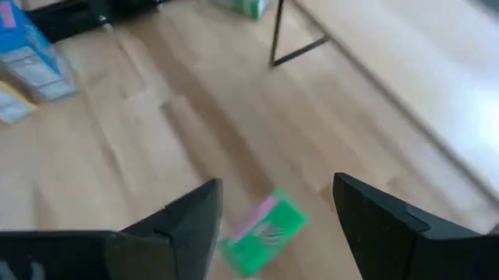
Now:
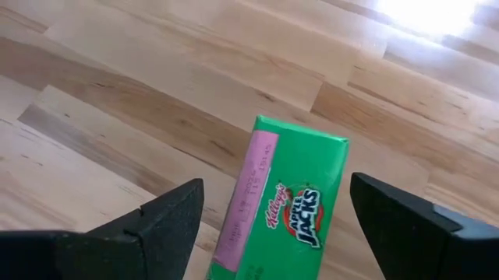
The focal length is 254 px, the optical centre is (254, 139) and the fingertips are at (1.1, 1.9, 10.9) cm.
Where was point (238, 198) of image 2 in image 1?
[249, 218]
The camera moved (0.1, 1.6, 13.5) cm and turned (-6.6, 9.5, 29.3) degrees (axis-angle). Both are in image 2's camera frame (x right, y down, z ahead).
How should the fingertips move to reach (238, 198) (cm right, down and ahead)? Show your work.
Same point in image 1: (249, 218)
Lens distortion: small
With the camera's turn undone = (249, 218) rotated by (6.6, -9.5, -29.3) degrees = (240, 191)
Parallax in y = 191 - 198 = -7 px, too small to triangulate
Depth ~ 10.0 cm
Right of the camera = (x - centre x) * depth / focal length = (238 - 254) * 10.0 / 254 = -0.6 cm
Down from the camera = (y - centre y) * depth / focal length = (198 - 139) * 10.0 / 254 = 2.3 cm
Offset = (right, down, depth) - fingertips = (-0.6, 2.3, 10.0) - (1.1, 1.9, 10.9) = (-1.7, 0.4, -0.9) cm
Between the fingers? yes
